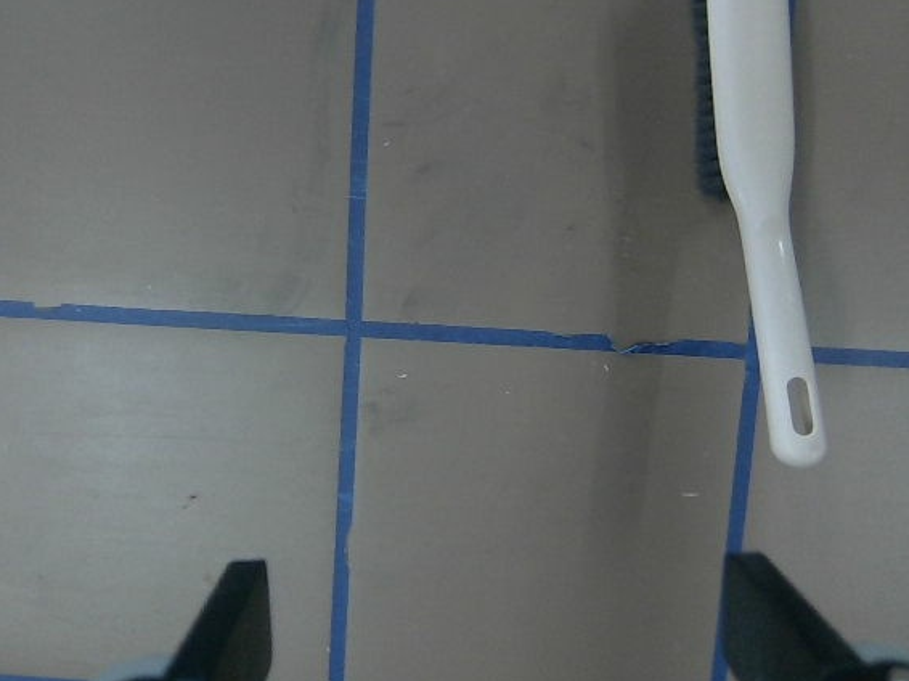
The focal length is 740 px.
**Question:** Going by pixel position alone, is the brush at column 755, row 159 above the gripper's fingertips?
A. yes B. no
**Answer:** A.

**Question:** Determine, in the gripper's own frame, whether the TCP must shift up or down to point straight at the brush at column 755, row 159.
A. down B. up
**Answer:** B.

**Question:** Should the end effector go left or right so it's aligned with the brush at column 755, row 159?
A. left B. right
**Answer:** B.

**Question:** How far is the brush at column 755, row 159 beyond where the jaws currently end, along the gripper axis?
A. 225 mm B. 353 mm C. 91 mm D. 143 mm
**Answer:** A.

